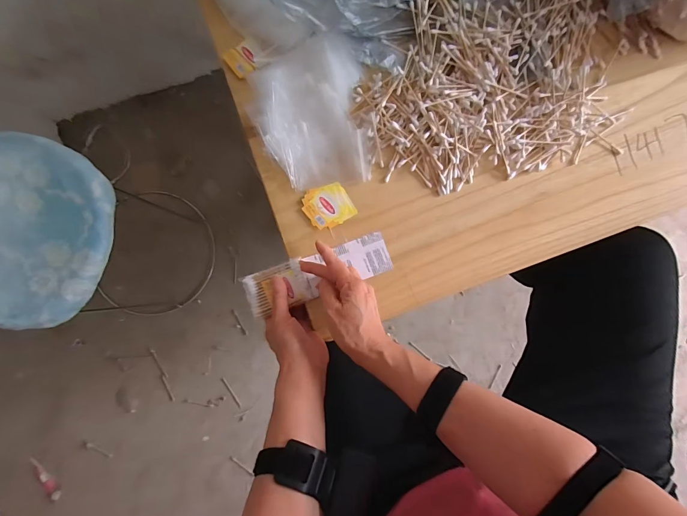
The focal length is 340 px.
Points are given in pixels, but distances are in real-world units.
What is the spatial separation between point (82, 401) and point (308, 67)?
0.983 metres

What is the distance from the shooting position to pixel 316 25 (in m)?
0.398

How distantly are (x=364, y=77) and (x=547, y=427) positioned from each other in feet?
1.432

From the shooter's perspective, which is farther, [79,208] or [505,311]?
[505,311]

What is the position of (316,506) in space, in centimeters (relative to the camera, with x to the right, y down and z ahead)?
(-2.4, 22.0, 29.8)

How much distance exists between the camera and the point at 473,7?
0.452 metres

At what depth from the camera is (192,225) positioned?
0.911 meters

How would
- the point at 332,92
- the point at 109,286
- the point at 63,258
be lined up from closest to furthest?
the point at 332,92 → the point at 63,258 → the point at 109,286

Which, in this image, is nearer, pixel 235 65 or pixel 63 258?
pixel 235 65

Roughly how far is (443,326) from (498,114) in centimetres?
60.7

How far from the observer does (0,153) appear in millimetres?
511

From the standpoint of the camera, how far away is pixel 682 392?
893 millimetres

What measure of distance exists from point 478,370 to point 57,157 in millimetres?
991

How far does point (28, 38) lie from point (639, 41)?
1.173 meters

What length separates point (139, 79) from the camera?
0.941 meters

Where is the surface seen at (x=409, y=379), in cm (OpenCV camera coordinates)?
(6.2, 11.5, 31.8)

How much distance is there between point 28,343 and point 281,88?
3.098 ft

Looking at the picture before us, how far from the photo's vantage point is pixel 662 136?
452mm

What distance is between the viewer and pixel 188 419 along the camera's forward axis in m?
0.897

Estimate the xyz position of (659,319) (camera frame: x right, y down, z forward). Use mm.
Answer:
(390, 76, 415)

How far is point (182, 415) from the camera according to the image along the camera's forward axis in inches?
35.41

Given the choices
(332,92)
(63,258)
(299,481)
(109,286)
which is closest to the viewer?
(299,481)
